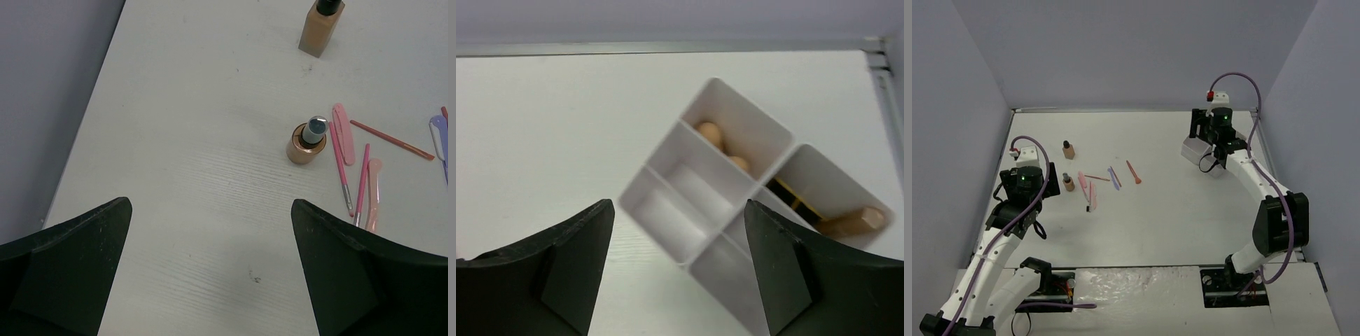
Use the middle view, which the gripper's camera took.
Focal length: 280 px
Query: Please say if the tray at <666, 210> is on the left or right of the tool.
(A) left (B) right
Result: A
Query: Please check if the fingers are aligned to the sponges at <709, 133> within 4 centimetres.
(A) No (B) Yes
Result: A
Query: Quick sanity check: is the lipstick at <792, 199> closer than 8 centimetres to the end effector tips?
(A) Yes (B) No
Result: B
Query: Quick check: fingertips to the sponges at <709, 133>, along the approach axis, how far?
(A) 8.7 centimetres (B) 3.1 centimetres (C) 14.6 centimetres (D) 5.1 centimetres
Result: C
